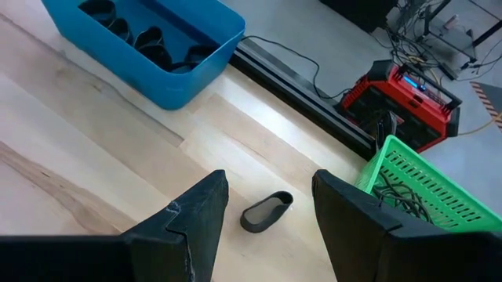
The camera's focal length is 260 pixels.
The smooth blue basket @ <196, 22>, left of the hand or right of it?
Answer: That's left.
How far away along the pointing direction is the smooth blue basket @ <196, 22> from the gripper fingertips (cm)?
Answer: Around 26 centimetres forward.
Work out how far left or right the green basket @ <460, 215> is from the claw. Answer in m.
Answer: Just about 0.23 metres to the right.
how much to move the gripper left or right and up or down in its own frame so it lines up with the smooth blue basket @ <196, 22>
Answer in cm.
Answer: It's 8 centimetres to the left and 8 centimetres up.
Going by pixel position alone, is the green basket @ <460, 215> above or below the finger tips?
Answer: In the photo, the green basket @ <460, 215> is below the finger tips.
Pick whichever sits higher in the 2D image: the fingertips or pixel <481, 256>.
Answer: In the 2D image, the fingertips appear higher than pixel <481, 256>.
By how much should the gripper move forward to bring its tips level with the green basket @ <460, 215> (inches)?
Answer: That'd be 5 inches.
